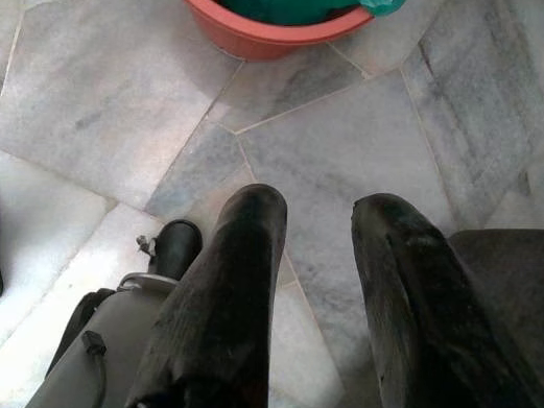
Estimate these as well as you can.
nearest to cam (the spot at (x=175, y=217)|the spot at (x=536, y=305)) = The spot at (x=536, y=305).
the spot at (x=431, y=60) z-depth = 0.668 m.
the spot at (x=431, y=60) → the spot at (x=536, y=305) length = 0.422 m.
distance from camera to the spot at (x=406, y=134) = 0.675 m.
viewer distance to the spot at (x=349, y=138) = 0.661 m.
